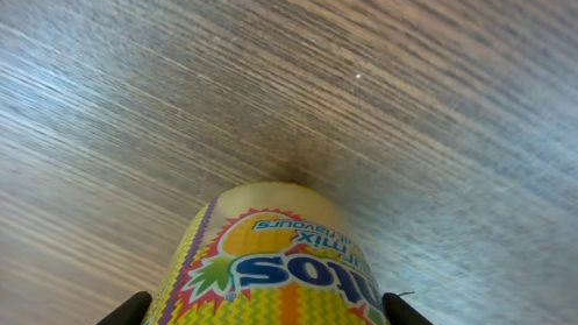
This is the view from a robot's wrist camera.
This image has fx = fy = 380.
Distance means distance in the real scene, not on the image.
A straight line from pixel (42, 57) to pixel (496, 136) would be 0.151 meters long.
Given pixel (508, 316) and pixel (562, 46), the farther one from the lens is pixel (508, 316).
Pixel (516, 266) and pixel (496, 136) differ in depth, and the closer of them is pixel (496, 136).
